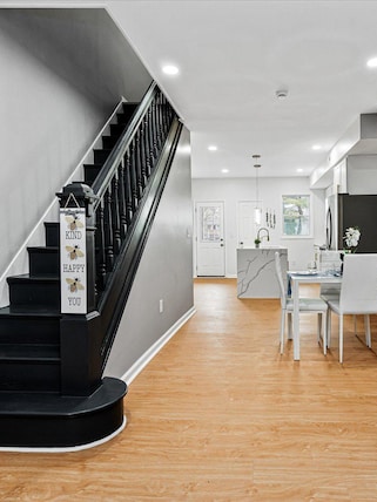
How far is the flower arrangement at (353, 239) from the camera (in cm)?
419.9
